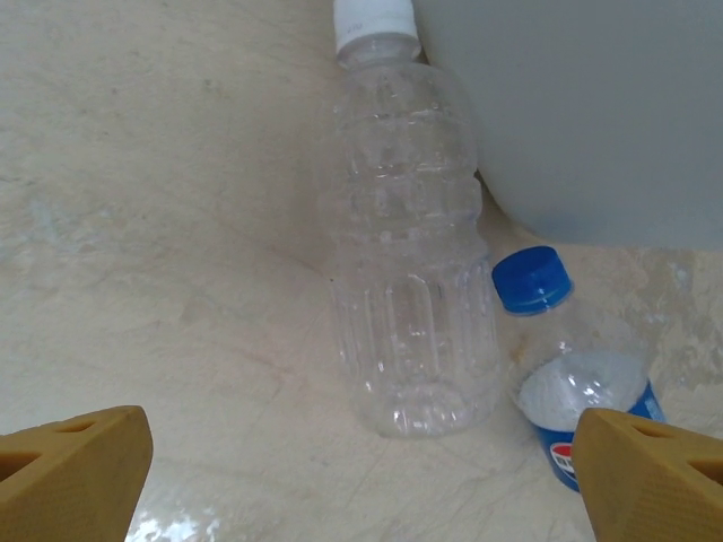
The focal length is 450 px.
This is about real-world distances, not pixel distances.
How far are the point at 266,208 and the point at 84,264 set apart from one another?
7.0 cm

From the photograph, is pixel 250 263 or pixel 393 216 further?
pixel 250 263

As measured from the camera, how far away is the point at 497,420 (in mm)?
229

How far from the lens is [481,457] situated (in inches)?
8.94

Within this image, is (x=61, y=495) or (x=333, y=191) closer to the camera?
(x=61, y=495)

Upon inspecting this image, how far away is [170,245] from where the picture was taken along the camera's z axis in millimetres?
171

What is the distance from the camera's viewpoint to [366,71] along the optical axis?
16.2 cm

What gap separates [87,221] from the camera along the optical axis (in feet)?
0.525

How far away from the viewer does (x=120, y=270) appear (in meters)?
0.164

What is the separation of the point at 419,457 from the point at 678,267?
0.699 ft

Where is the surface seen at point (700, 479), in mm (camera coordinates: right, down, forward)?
(49, 30, 63)

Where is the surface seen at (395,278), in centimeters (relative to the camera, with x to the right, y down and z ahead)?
(1.3, 0.3, 15.2)

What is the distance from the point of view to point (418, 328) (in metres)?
0.152

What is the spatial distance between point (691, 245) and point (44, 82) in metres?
0.237

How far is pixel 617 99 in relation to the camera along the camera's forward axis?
0.130m

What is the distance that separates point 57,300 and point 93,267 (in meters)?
0.016
